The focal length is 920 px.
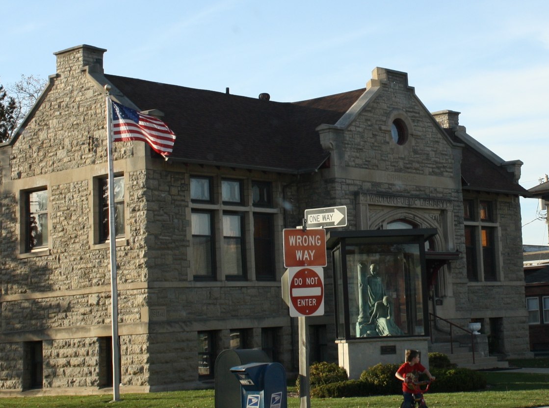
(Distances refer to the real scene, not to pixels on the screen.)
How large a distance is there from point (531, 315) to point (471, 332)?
36.3 ft

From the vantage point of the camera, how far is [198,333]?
23.9 m

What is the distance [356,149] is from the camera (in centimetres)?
2630

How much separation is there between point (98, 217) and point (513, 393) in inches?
468

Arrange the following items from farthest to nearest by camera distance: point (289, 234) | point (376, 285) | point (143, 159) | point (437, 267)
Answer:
point (437, 267) → point (143, 159) → point (376, 285) → point (289, 234)

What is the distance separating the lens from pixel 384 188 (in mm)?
26985

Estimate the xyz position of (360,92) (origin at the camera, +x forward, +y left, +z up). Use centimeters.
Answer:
(2868, -270, 349)

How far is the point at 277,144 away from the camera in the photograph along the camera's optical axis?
1074 inches

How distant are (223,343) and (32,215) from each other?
703 cm

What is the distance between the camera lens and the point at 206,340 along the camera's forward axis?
24157mm

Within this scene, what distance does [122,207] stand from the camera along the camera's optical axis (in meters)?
23.9

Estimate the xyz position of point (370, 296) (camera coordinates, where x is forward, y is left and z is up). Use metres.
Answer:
(19.48, -2.04, -1.97)

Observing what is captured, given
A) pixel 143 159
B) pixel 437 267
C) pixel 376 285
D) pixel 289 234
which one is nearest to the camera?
pixel 289 234

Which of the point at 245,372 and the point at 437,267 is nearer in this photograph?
the point at 245,372

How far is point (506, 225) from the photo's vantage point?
32.9m

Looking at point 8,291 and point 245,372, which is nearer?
point 245,372

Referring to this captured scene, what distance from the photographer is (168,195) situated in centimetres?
2353

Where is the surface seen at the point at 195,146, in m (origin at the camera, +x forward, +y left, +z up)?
(24.35, 2.09, 1.53)

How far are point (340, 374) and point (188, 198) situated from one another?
7.00 m

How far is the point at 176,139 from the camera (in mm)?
24227

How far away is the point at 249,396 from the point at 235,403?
0.92 m

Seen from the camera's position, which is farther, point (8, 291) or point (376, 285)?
point (8, 291)

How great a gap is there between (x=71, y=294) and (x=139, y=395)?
14.7ft
